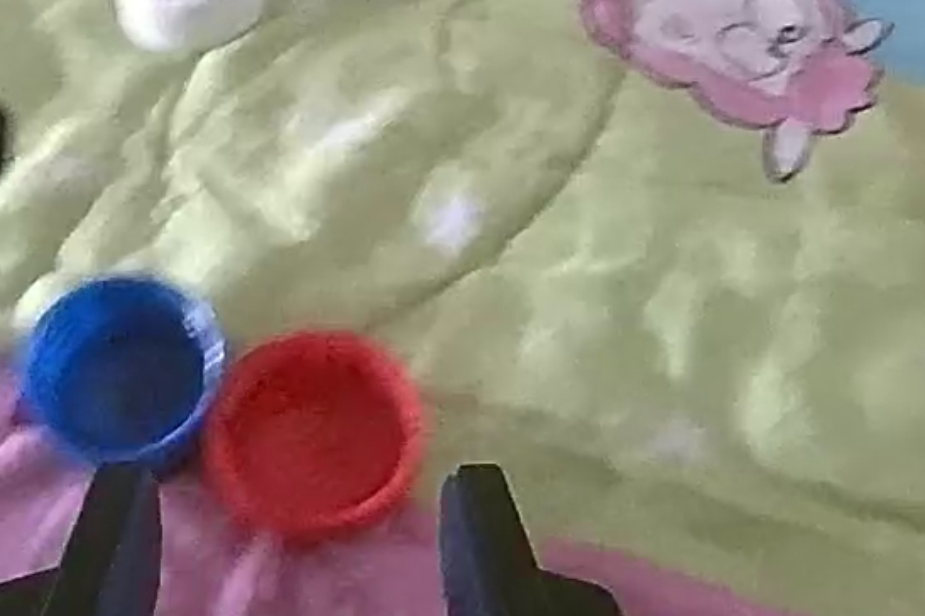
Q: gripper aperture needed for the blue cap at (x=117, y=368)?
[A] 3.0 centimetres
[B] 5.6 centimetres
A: [A]
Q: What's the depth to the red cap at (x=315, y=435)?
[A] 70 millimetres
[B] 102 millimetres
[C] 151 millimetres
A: [C]
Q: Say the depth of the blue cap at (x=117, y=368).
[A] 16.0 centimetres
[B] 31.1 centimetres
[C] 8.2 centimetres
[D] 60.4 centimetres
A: [A]
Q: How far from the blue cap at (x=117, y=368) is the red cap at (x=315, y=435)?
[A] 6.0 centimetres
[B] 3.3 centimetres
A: [B]
